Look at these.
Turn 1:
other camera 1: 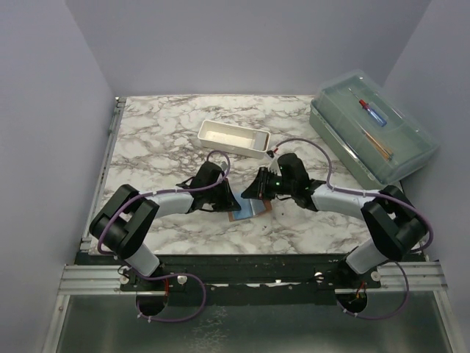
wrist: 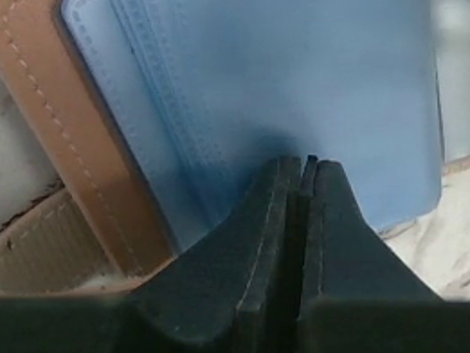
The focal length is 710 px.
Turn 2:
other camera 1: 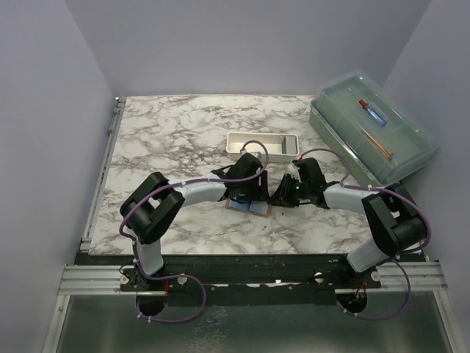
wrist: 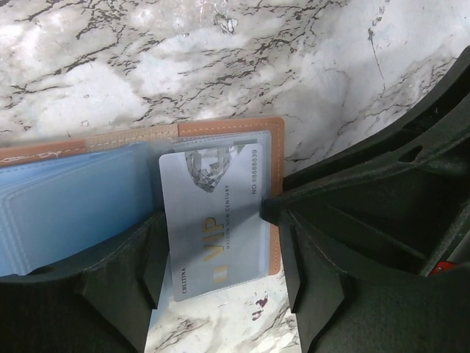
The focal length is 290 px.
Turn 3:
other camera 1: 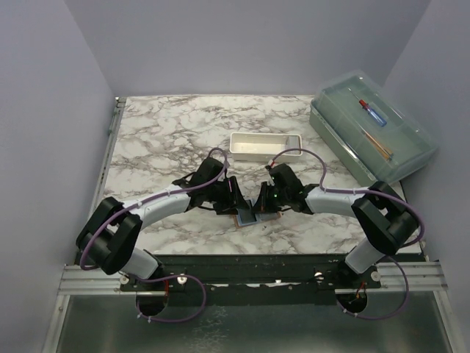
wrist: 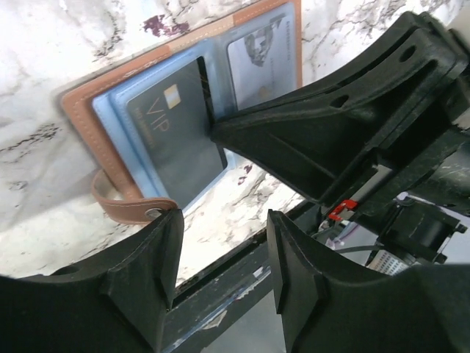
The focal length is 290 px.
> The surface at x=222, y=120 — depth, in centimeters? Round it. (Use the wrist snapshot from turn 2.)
15
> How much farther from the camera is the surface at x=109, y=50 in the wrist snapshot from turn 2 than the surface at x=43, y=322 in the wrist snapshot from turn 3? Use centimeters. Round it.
7
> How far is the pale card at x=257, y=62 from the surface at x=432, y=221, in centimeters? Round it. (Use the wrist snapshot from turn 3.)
34
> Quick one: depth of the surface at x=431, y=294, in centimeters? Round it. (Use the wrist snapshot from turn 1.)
8
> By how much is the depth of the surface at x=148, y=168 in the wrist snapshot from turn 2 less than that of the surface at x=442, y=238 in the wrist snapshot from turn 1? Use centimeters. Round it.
8
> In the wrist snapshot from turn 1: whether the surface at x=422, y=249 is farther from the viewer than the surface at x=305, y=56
yes
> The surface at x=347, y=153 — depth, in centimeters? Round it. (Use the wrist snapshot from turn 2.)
16
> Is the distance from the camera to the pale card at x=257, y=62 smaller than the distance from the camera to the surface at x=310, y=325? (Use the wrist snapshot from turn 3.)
no
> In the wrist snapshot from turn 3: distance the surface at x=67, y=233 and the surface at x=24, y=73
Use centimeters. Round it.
9
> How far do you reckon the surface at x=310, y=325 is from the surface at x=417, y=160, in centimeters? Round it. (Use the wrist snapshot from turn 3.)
10
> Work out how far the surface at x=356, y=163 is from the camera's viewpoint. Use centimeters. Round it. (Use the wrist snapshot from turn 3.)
15
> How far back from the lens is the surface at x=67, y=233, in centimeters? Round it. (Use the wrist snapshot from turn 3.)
16
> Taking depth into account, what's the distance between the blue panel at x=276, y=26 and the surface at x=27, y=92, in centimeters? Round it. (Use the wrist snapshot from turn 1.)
4
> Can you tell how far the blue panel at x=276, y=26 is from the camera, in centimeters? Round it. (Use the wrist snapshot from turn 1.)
13
